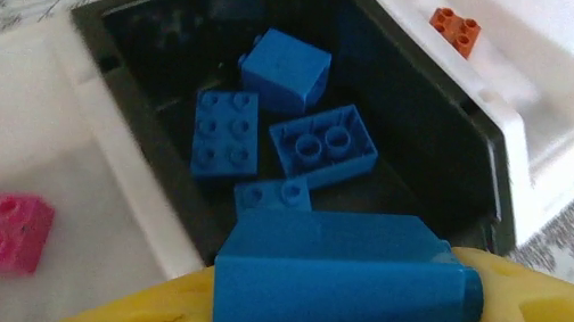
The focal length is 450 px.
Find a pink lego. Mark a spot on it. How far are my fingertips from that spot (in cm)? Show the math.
Where the fingertips would meet: at (344, 280), depth ≈ 9.4 cm
Pink lego: at (9, 225), depth ≈ 18.9 cm
Forward = object depth - fingertip depth = 18.9 - 9.4 = 9.5 cm
Right of the fingertips ≈ -14.3 cm
Down from the fingertips ≈ 1.2 cm
Straight-line distance = √(forward² + right² + down²) = √(9.5² + (-14.3)² + 1.2²) = 17.2 cm
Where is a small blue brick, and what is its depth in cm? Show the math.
Pixel: (326, 148)
Edges: (280, 160), (368, 135)
Apparent size = √((368 - 280)² + (160 - 135)²) = 91 px
Actual size ≈ 4.6 cm
Depth = focal length × actual size / apparent size = 450 × 4.6 / 91 = 22.7 cm
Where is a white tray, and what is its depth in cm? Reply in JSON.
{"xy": [562, 68], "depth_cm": 27.2}
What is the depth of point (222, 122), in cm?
22.5
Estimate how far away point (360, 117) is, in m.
0.23
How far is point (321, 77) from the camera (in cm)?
24.1
